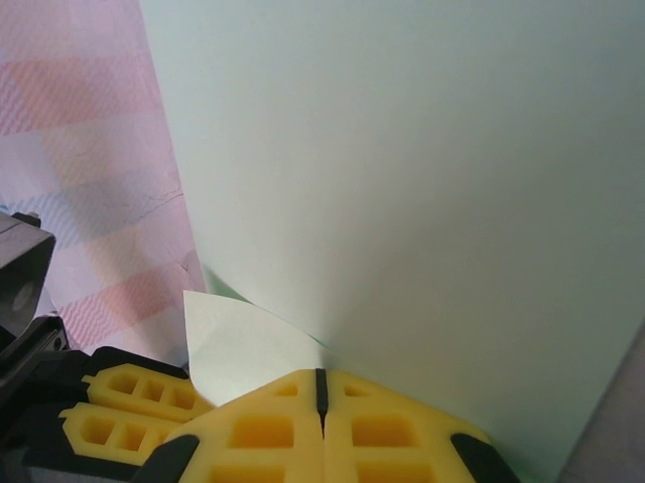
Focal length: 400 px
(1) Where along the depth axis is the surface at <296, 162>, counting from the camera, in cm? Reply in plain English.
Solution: Along the camera's viewing axis, the surface at <296, 162> is 7.1 cm out.
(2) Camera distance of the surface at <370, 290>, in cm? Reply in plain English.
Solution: The camera is separated from the surface at <370, 290> by 7.1 cm.
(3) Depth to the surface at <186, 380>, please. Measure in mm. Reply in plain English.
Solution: The surface at <186, 380> appears at a camera distance of 168 mm.
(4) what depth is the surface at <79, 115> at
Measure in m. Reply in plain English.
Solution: Along the camera's viewing axis, the surface at <79, 115> is 0.154 m out.
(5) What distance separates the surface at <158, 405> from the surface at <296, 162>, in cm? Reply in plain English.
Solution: The actual distance between the surface at <158, 405> and the surface at <296, 162> is close to 12.4 cm.
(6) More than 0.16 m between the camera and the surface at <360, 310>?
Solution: No.
